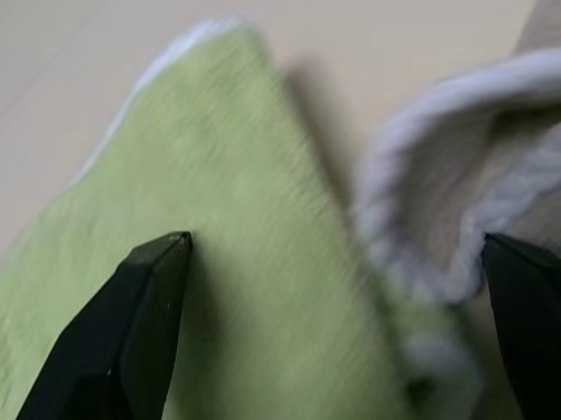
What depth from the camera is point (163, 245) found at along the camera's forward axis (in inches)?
4.43

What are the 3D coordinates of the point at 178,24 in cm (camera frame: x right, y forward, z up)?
(-5.0, 25.3, 9.3)

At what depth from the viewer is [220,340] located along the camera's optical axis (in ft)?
0.377

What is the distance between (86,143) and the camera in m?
0.264

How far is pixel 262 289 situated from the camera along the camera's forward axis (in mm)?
114

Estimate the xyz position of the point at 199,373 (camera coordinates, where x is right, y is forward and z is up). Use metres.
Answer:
(-0.018, 0.115, -0.037)

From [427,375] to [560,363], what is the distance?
2.7 centimetres

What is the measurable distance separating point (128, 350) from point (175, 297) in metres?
0.032

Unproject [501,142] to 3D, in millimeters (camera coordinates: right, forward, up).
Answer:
(55, 125, 17)

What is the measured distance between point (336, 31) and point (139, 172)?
0.299ft

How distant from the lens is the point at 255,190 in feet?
0.402

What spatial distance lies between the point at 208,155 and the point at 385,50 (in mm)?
75

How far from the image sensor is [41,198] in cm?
27.2

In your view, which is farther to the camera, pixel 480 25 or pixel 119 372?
pixel 480 25

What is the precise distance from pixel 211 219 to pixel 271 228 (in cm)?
1.7

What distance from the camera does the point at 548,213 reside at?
11.5cm

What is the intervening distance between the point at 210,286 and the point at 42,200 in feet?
0.609

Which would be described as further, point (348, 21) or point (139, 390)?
point (348, 21)

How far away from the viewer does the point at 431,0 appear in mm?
164

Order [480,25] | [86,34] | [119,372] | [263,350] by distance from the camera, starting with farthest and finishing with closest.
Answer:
[86,34], [480,25], [263,350], [119,372]

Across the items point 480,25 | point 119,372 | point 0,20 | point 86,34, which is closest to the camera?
point 119,372

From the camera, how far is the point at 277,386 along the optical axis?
0.106 meters

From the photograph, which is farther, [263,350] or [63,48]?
[63,48]
